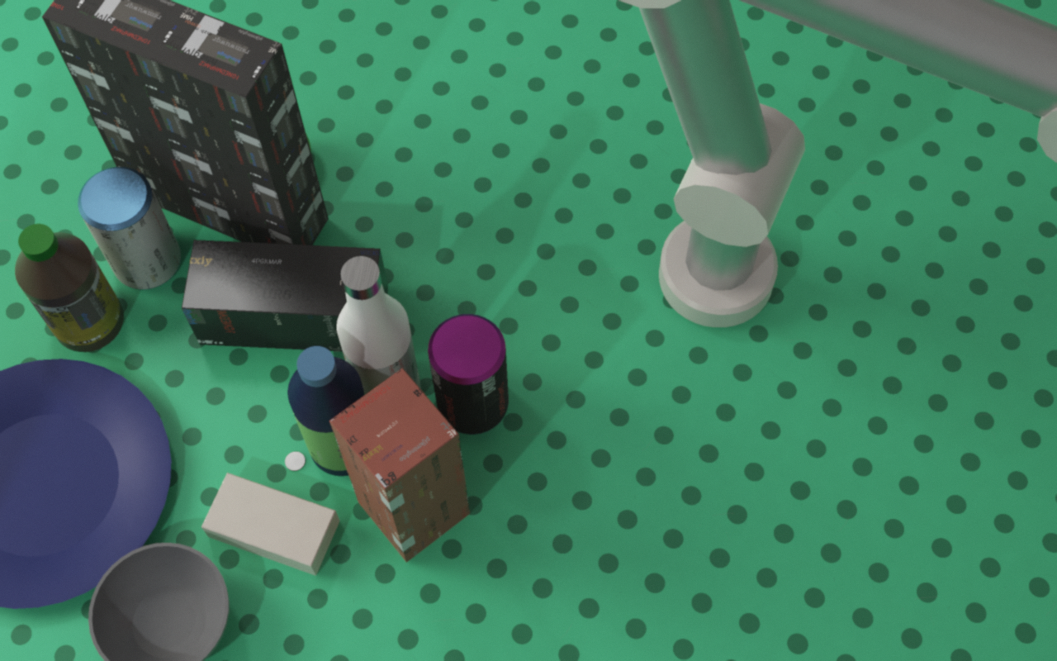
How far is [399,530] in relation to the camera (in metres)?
1.184

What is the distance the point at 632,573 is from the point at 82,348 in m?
0.548

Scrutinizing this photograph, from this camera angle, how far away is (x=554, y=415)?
4.336 ft

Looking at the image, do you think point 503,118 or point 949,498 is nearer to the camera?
point 949,498

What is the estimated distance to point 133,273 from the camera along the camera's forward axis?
1346mm

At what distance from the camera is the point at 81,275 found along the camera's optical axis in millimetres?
1259

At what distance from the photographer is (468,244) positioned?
139.9cm

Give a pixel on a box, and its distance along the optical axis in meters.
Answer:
[196,114], 1.202 meters

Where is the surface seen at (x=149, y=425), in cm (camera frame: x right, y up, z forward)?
(-34.3, -8.6, 130.4)

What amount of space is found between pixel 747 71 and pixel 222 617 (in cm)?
62.3

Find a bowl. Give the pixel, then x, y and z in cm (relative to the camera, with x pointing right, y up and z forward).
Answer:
(159, 606), at (-31.8, -23.7, 124.4)

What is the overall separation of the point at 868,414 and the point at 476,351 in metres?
0.373

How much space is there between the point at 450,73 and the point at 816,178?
0.386 meters

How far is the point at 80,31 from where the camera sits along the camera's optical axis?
1.165 metres

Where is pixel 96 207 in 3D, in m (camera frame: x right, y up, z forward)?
(-0.383, 0.109, 1.279)

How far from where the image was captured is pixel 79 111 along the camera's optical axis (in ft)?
4.822

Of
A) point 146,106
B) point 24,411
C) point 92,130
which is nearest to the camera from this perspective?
point 146,106

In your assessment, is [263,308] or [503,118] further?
[503,118]

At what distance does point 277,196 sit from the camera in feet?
4.174
